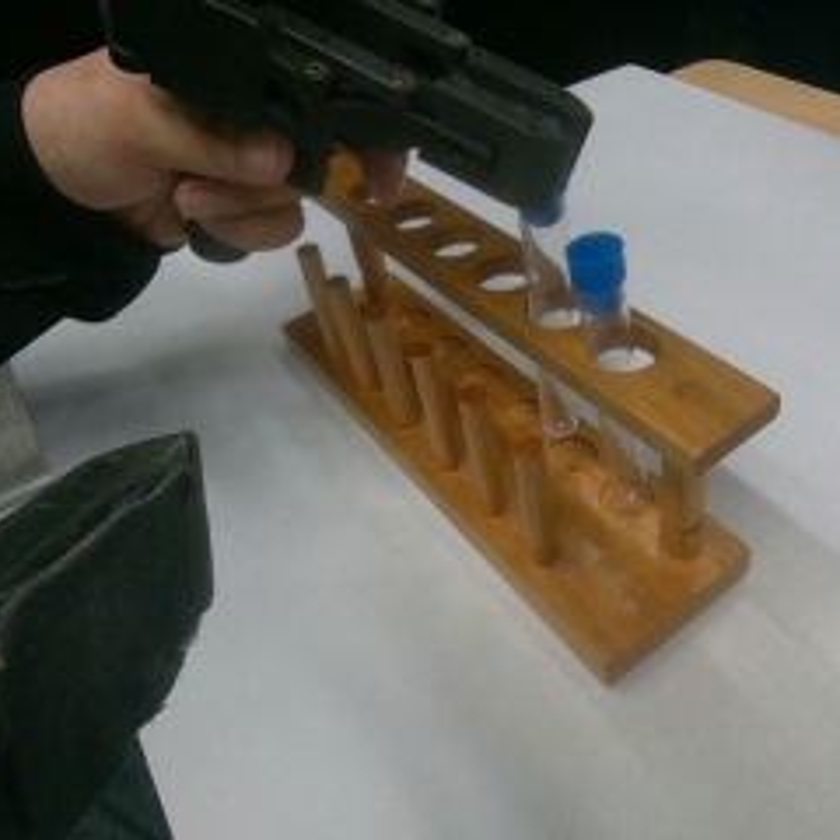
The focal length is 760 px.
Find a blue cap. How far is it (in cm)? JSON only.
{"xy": [596, 253], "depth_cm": 20.7}
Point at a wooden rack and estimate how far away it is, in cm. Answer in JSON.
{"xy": [617, 568], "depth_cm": 25.9}
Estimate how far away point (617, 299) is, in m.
0.214
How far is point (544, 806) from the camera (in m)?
0.220
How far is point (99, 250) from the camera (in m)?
0.293
